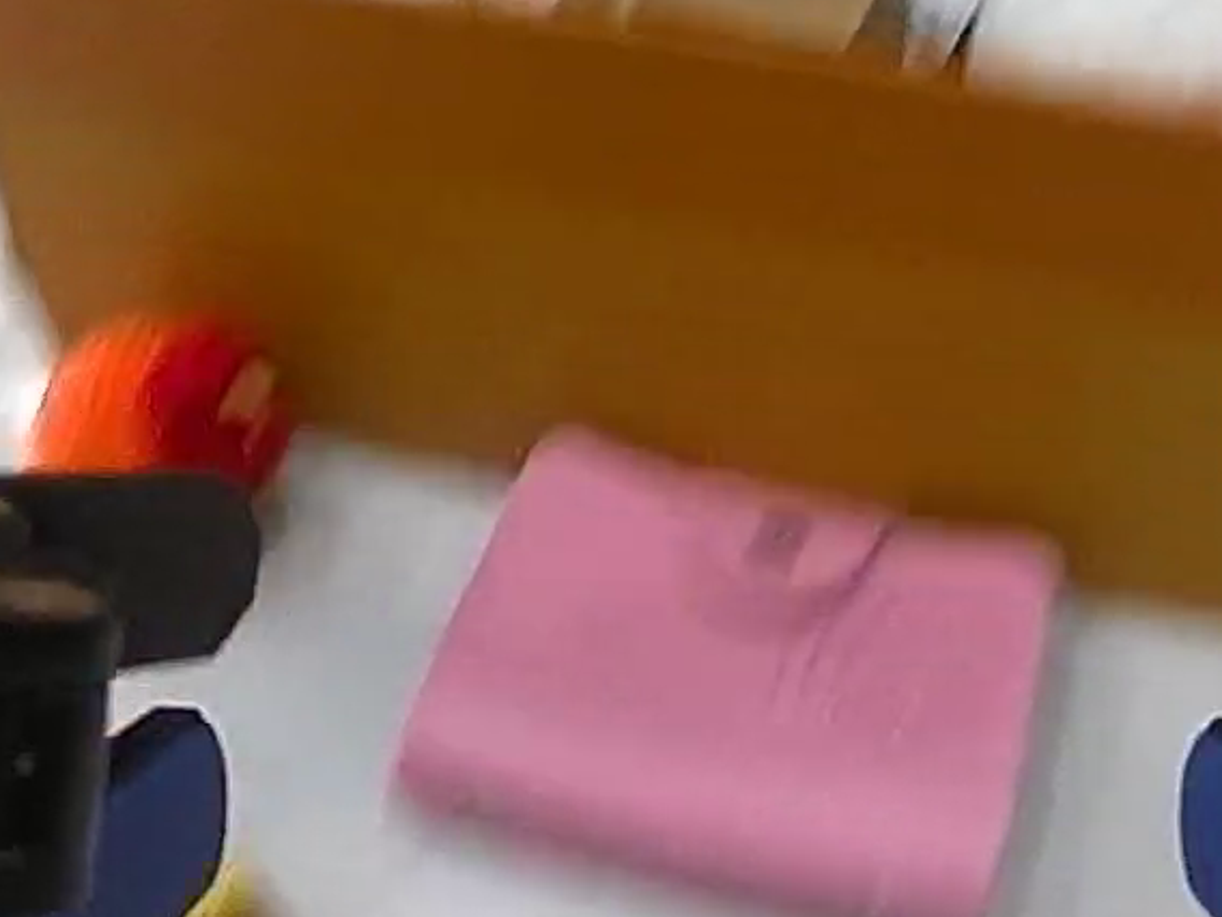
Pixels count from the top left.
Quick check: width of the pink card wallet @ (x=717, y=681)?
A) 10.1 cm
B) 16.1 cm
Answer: A) 10.1 cm
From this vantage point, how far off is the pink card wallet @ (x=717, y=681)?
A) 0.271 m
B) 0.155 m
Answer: A) 0.271 m
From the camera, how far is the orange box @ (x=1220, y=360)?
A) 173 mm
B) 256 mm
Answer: B) 256 mm
